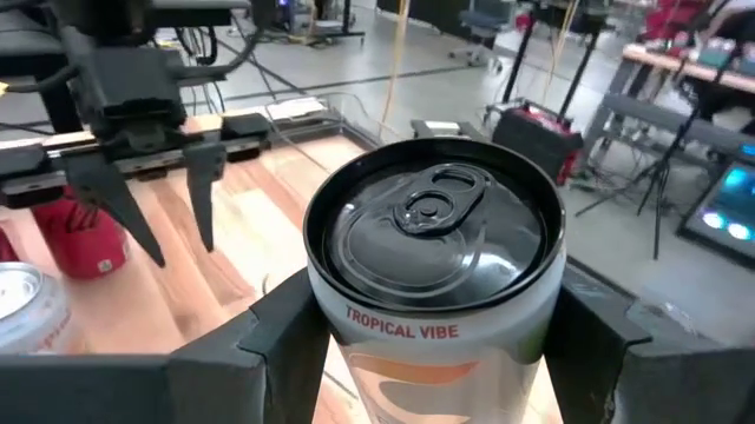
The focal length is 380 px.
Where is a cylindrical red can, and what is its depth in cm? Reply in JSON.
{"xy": [85, 236], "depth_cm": 37.0}
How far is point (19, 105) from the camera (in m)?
2.13
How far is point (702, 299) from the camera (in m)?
1.82
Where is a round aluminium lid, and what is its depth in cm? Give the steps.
Pixel: (433, 234)
Edge pixels: (324, 241), (542, 226)
Size in the image = sqrt((542 - 324)^2 + (241 - 226)^2) = 219 px
Real size ≈ 4.8 cm
Depth = focal length * real size / size in the image = 380 * 4.8 / 219 = 8.3 cm
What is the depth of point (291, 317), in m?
0.07
